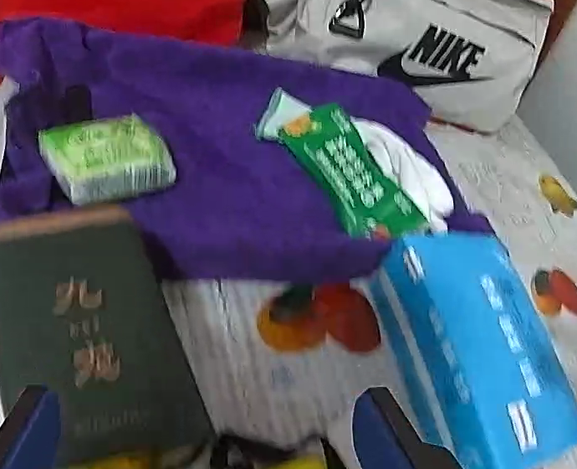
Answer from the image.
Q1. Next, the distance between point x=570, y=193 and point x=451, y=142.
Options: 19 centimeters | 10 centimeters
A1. 19 centimeters

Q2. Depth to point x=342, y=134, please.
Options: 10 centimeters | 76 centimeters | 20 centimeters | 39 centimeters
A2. 39 centimeters

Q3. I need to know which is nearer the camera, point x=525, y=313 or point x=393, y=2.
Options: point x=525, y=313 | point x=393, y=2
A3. point x=525, y=313

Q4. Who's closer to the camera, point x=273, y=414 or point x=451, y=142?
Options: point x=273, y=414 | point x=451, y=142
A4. point x=273, y=414

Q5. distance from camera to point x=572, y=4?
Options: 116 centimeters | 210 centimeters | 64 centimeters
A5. 64 centimeters

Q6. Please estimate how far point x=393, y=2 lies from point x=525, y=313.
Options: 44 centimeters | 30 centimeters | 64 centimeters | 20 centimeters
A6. 30 centimeters

